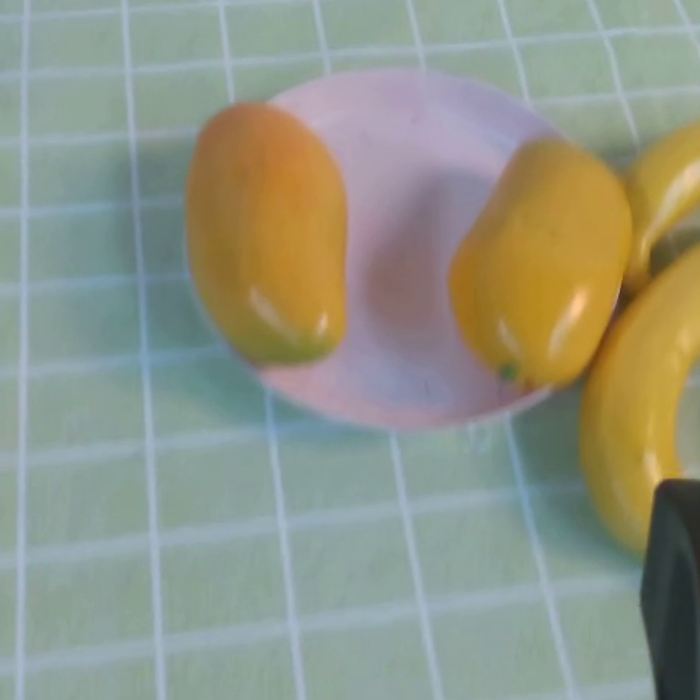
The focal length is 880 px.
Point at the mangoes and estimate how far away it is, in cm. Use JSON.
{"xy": [266, 225], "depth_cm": 32.8}
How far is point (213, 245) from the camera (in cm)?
33.2
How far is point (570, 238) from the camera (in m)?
0.333
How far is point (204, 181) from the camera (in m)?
0.342
